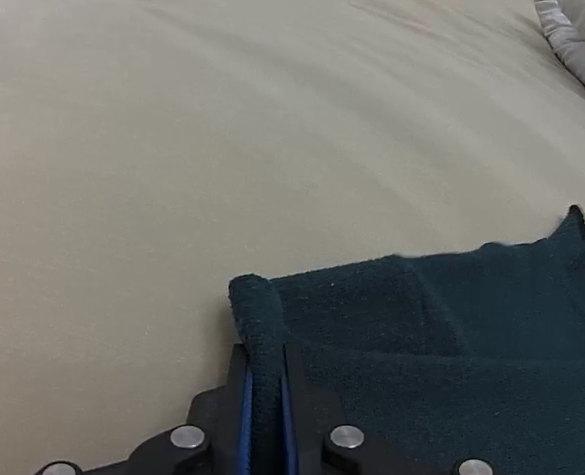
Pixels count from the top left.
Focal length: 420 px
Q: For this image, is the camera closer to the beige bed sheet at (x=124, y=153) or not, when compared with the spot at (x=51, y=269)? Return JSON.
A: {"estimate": false}
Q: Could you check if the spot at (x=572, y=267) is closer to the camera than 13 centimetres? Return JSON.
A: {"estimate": false}
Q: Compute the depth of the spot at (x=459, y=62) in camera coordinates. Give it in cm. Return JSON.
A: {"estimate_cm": 39.8}
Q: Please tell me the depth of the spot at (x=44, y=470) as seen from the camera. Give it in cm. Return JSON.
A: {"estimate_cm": 5.9}
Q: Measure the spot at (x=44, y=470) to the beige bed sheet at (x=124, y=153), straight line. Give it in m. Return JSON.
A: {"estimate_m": 0.152}
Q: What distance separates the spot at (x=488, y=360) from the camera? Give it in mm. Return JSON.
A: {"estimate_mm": 139}
